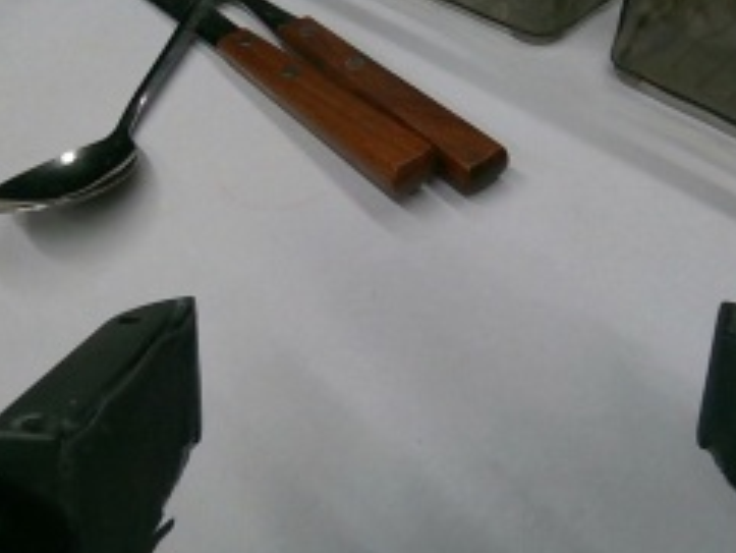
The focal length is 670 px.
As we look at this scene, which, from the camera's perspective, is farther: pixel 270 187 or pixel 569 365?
pixel 270 187

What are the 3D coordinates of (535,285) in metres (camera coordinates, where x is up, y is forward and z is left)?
(-0.002, 0.161, -0.041)

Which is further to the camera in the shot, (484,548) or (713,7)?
(713,7)

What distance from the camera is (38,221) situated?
18.9cm

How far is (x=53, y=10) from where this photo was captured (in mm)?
265

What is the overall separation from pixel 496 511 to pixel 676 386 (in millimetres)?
49

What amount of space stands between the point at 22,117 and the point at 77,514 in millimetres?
195

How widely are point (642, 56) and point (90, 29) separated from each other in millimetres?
198

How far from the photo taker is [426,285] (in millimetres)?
164

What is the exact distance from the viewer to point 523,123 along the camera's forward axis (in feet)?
0.658

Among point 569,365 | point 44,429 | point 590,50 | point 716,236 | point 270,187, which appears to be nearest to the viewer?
point 44,429

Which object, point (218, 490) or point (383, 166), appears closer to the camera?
point (218, 490)

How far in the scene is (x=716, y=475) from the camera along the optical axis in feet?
0.420

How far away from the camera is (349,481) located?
0.438 ft

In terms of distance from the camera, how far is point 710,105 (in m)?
0.192

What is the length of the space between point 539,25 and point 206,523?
184 mm

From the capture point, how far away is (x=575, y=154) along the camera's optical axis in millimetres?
190

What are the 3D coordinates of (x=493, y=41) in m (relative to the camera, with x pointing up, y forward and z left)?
(0.081, 0.229, -0.043)

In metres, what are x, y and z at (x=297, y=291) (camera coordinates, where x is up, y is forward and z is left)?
(-0.004, 0.165, 0.017)

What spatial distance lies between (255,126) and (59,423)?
0.158 metres

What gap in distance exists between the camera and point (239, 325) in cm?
16.0

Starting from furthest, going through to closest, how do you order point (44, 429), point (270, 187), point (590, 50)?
1. point (590, 50)
2. point (270, 187)
3. point (44, 429)

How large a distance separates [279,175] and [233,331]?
0.054 meters
